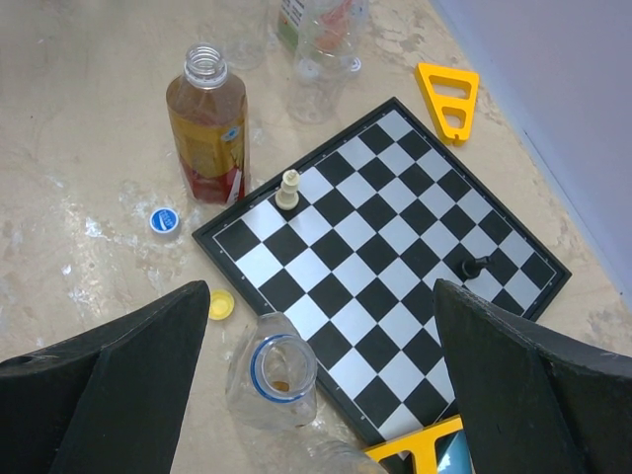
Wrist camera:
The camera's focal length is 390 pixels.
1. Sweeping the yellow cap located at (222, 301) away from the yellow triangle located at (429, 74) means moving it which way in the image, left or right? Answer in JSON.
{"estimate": "left"}
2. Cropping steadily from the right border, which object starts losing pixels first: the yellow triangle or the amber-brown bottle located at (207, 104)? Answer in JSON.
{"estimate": "the yellow triangle"}
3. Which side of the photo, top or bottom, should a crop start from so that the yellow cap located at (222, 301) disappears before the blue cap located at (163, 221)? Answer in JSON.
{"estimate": "bottom"}
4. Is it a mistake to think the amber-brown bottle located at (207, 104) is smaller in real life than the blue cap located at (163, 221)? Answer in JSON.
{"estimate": "yes"}
